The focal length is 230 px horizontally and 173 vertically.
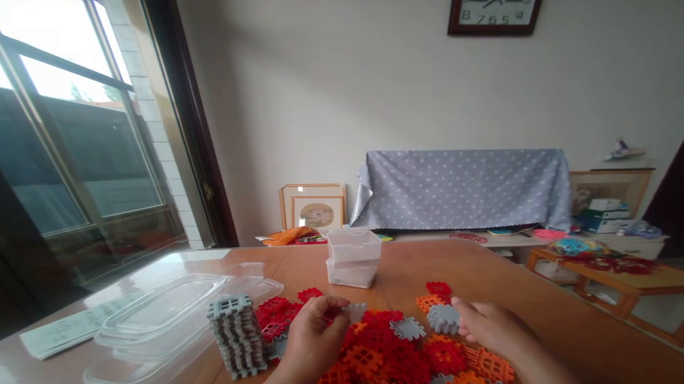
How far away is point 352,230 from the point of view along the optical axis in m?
0.494

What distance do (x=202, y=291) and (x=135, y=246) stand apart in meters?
1.841

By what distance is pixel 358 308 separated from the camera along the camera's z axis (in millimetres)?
332

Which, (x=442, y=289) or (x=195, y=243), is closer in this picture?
(x=442, y=289)

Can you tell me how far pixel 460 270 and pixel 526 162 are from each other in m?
1.365

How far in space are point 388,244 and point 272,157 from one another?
124.1cm

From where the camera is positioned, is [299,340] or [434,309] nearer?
[299,340]

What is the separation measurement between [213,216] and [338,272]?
1.278 m

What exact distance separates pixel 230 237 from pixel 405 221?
127.5 centimetres

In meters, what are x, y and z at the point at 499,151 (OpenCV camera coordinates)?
(1.035, -0.341, 1.503)

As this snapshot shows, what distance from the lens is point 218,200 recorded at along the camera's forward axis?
5.092 feet

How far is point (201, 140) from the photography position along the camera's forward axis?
1.437m

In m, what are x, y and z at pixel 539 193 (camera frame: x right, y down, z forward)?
(1.380, 0.012, 1.525)

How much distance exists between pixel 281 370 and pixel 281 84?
5.734ft

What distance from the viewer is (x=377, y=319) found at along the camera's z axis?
38.1cm

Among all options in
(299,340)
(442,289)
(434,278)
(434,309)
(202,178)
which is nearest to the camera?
(299,340)

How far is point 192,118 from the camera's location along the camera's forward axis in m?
1.385

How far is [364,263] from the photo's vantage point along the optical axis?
1.682 feet

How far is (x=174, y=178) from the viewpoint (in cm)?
153.4

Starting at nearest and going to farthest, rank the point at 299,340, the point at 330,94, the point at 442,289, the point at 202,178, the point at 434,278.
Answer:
the point at 299,340 → the point at 442,289 → the point at 434,278 → the point at 202,178 → the point at 330,94

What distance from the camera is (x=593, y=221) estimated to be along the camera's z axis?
162.8 cm

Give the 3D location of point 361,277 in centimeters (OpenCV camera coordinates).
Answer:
(5.0, 28.5, 52.6)

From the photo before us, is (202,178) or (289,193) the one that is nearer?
(202,178)
